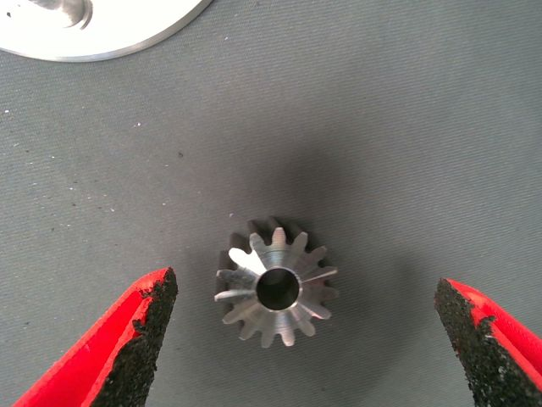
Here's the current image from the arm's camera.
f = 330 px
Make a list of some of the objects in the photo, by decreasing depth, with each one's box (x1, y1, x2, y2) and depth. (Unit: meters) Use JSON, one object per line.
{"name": "silver metal gear", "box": [214, 227, 338, 348], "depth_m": 0.114}
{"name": "round metal plate", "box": [0, 0, 212, 62], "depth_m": 0.108}

